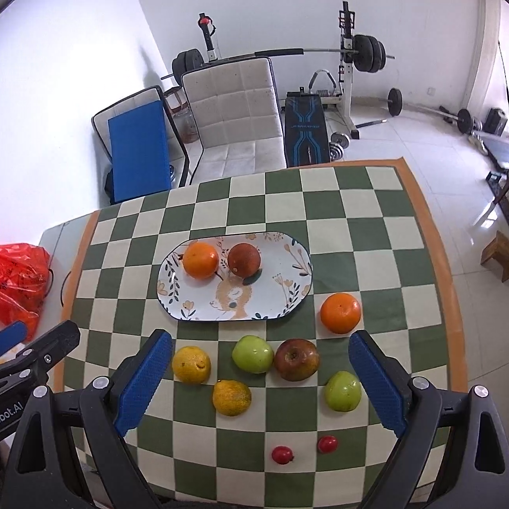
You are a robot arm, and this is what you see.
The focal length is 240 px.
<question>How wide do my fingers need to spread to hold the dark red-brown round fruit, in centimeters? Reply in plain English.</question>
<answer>Around 5.5 centimeters across.</answer>
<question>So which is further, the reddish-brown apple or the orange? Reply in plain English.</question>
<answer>The orange.</answer>
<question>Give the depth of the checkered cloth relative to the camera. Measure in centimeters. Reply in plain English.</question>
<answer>I'd say 42.8 centimeters.</answer>
